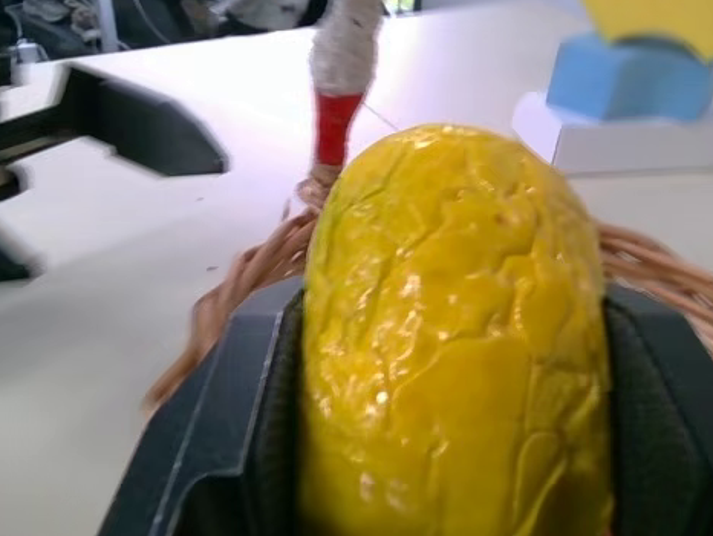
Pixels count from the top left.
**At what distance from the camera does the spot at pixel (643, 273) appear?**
About 23.6 cm

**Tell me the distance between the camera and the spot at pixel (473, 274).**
About 7.1 cm

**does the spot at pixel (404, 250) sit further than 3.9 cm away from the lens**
Yes

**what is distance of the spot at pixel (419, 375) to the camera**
About 6.5 cm

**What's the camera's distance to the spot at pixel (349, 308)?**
About 7.4 cm

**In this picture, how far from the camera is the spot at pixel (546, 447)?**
About 6.5 cm

